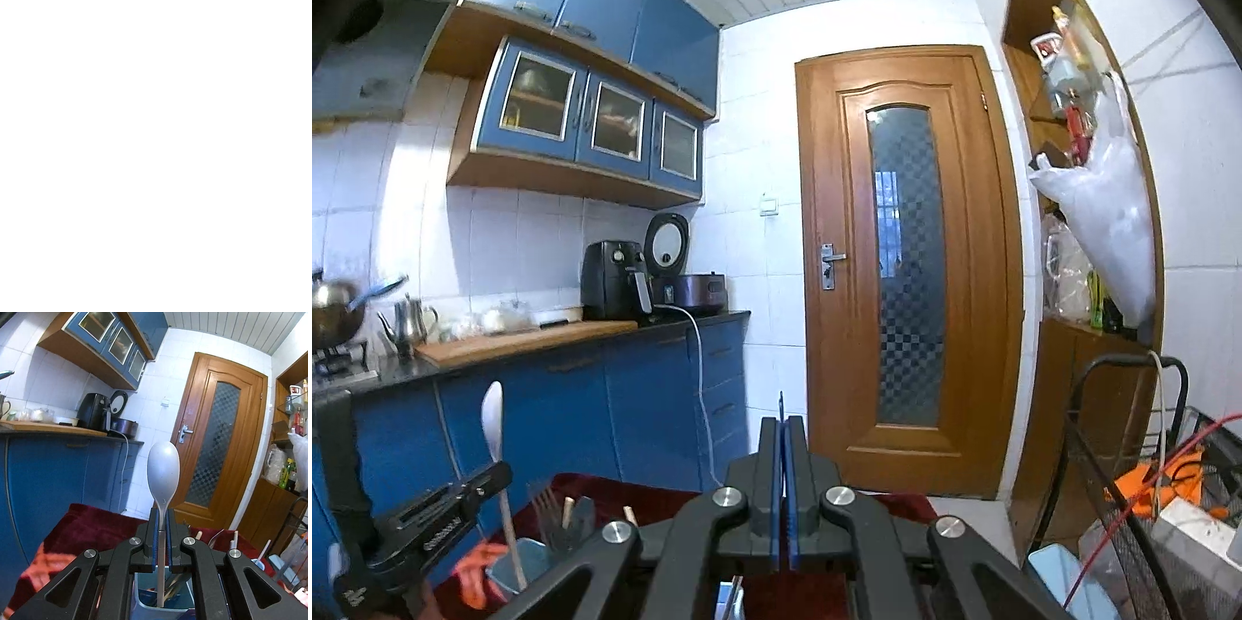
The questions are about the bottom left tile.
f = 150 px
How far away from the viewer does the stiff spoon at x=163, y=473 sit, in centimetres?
11.7 centimetres from the camera.
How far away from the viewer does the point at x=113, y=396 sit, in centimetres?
119.6 centimetres from the camera.
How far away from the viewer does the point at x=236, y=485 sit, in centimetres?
126.2 centimetres from the camera.
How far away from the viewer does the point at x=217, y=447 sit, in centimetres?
128.1 centimetres from the camera.
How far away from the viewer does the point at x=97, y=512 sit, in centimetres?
38.4 centimetres from the camera.
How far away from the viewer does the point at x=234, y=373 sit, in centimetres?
113.4 centimetres from the camera.
